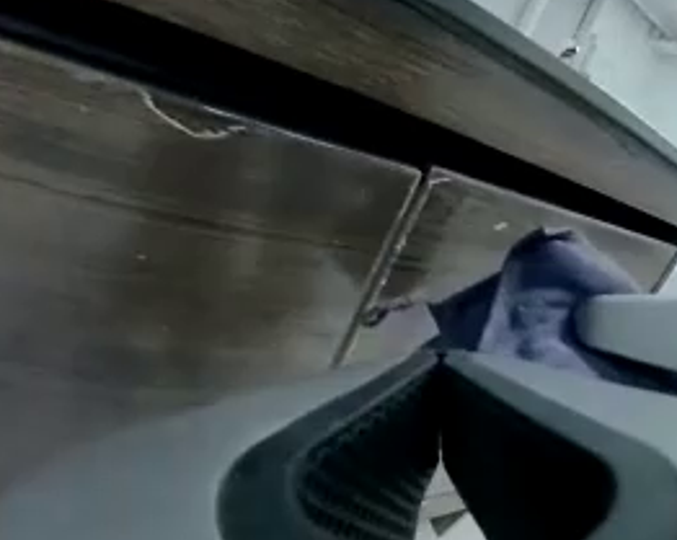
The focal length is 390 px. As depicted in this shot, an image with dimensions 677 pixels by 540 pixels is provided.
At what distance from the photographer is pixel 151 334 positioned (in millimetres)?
240

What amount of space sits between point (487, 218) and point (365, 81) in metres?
0.13

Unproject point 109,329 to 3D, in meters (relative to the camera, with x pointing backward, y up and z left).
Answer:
(-0.231, -0.039, 0.134)

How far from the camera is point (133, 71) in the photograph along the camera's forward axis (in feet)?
0.50

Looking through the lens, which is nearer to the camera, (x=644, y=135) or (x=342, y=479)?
(x=342, y=479)

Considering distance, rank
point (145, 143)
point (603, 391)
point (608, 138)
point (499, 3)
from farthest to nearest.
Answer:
point (499, 3) > point (608, 138) > point (145, 143) > point (603, 391)

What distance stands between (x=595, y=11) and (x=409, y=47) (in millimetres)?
4996

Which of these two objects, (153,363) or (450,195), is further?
(153,363)

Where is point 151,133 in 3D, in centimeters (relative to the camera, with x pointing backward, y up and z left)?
(-16.7, 5.7, 8.7)

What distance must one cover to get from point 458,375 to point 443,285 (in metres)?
0.18

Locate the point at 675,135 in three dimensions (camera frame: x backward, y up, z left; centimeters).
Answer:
(-343.7, 144.3, -405.0)

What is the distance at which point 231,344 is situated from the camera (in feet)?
0.85

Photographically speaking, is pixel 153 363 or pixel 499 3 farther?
pixel 499 3

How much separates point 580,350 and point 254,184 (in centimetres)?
17.7

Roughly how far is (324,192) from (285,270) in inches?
2.08

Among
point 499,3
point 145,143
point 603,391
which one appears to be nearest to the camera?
point 603,391

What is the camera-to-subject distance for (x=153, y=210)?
191 mm

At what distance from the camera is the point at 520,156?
21.5 centimetres

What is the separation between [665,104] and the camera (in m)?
3.51

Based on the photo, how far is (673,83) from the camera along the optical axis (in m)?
3.37

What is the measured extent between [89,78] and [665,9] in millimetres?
5523

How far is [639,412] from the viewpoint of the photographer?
63 mm

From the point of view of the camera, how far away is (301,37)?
15.1cm
